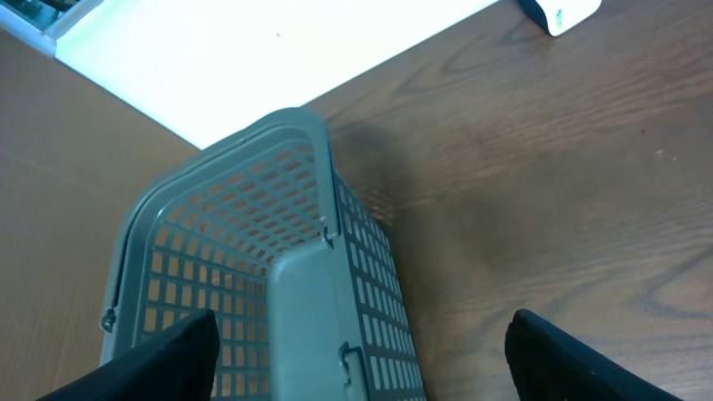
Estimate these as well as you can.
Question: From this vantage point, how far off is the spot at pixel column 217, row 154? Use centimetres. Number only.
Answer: 41.3

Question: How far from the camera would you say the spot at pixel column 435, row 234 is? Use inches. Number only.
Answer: 21.8

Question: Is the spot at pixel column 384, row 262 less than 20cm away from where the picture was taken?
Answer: no

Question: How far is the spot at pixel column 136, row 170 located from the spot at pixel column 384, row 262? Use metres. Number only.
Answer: 0.533

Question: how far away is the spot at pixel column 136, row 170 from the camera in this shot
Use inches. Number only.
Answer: 27.4

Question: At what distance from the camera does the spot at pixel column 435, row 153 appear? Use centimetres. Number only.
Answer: 60.8

